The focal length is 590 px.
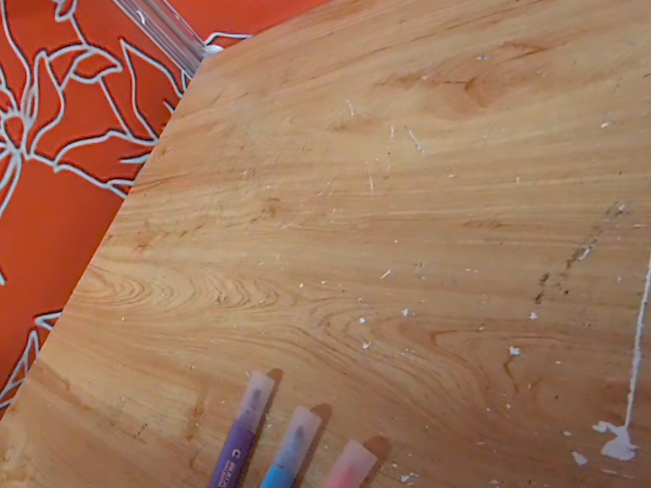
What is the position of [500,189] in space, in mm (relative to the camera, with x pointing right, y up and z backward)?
(89, 28, -392)

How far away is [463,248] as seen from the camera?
0.381 m

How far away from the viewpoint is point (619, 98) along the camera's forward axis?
1.262 feet

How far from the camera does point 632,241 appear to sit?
33.2cm

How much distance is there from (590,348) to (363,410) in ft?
0.347

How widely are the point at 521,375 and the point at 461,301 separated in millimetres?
52

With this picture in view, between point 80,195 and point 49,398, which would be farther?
point 80,195

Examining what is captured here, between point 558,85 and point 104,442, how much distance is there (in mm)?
392

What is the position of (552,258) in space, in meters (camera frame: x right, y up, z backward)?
(0.101, -0.008, -0.348)

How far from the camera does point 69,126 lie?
0.715 metres

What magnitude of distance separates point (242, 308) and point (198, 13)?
0.478 meters

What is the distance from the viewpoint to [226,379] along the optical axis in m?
0.426

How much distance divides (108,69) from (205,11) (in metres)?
0.144

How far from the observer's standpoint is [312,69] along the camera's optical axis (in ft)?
1.979

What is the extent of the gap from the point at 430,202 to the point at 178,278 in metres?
0.234

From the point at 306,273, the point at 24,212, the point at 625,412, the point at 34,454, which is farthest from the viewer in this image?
the point at 24,212

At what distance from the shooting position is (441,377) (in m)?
0.340

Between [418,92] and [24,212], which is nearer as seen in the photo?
[418,92]

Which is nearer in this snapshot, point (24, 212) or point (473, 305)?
point (473, 305)

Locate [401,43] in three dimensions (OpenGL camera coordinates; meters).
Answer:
(0.052, 0.151, -0.539)

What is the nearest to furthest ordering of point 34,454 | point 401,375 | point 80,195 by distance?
1. point 401,375
2. point 34,454
3. point 80,195

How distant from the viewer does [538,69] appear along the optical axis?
43.1 centimetres

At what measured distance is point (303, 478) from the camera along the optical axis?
345 mm
